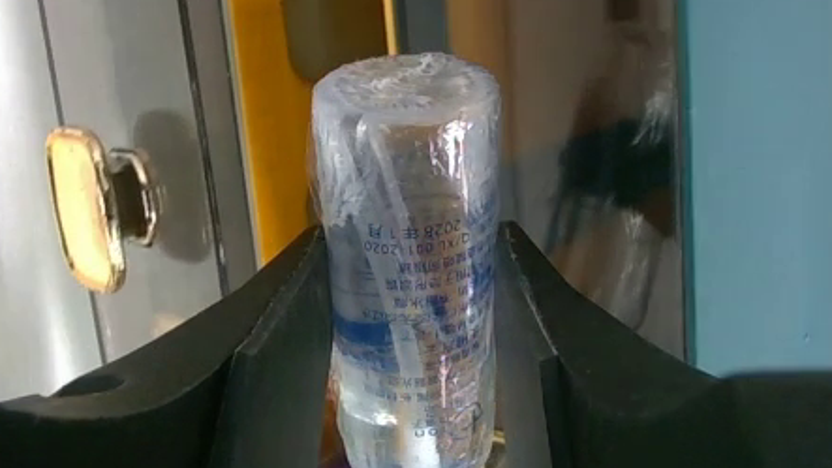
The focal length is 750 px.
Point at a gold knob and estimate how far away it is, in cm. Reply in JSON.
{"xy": [106, 194], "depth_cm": 16.1}
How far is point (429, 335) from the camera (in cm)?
13.4
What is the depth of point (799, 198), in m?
0.227
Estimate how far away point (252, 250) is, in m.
0.256
